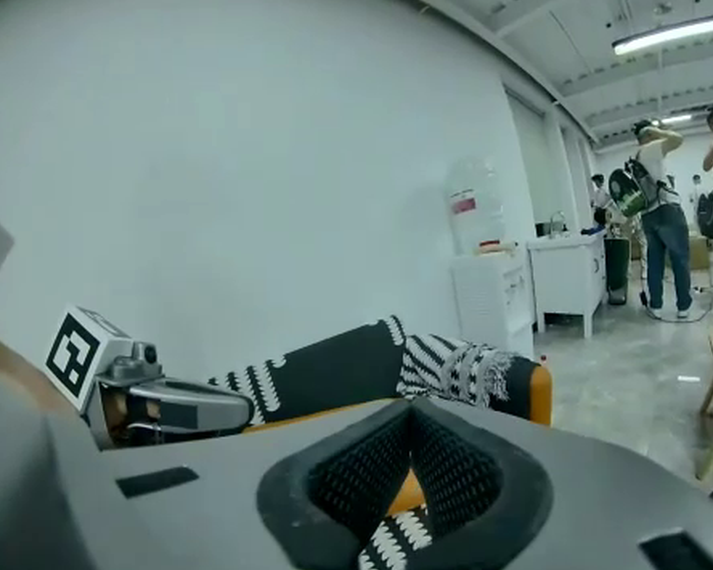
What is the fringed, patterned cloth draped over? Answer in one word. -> Sofa
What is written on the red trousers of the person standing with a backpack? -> The trousers are blue, not red, and no writing can be seen on them.
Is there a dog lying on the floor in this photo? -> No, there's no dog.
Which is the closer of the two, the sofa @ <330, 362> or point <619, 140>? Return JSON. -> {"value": "sofa @ <330, 362>"}
